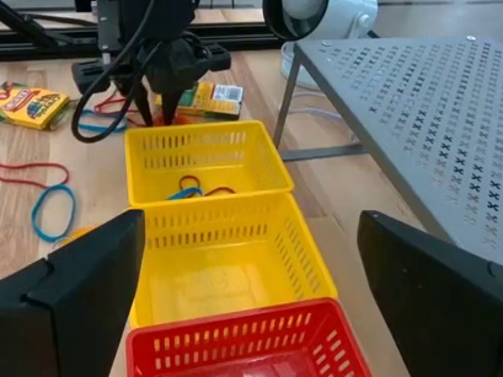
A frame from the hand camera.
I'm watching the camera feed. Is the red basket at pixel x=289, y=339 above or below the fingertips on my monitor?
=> below
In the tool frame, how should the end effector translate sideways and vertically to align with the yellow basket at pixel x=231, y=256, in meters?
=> right by 0.006, then down by 0.167
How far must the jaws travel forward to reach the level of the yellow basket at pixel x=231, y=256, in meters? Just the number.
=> 0.230
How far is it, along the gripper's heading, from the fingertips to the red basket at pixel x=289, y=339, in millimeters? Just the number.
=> 143
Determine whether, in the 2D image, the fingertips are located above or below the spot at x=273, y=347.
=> above
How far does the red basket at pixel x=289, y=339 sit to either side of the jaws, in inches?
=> right by 1.9
